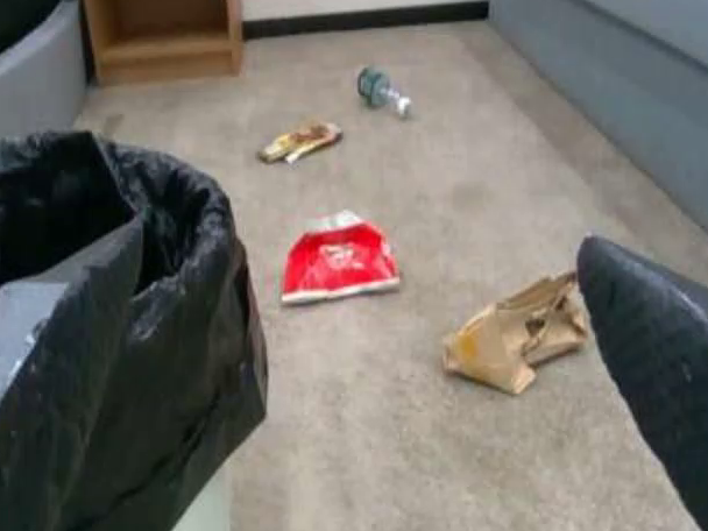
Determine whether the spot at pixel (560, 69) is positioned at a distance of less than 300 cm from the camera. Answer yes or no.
yes

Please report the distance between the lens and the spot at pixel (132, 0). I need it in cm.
approx. 167 cm

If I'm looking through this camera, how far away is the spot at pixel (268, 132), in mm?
approx. 1261 mm

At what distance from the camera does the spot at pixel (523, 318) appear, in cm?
approx. 69 cm

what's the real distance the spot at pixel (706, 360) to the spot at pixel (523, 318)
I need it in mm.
approx. 614 mm

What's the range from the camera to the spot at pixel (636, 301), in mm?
approx. 114 mm

